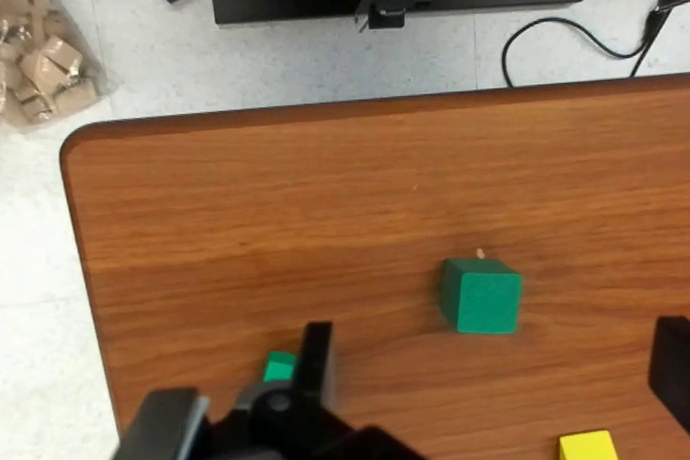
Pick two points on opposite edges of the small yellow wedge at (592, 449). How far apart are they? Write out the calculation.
Actual size ≈ 3.2 cm
Opposite edges: (559, 451), (615, 448)
Apparent size = √((615 - 559)² + (451 - 448)²) = 56 px
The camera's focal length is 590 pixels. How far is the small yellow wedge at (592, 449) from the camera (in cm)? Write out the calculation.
Depth = focal length × actual size / apparent size = 590 × 3.2 / 56 = 33.7 cm
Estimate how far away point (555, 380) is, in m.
0.33
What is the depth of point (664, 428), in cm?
34.5
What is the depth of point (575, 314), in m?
0.32
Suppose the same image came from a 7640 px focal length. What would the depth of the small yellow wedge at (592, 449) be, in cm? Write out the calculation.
Depth = focal length × actual size / apparent size = 7640 × 3.2 / 56 = 436.6 cm
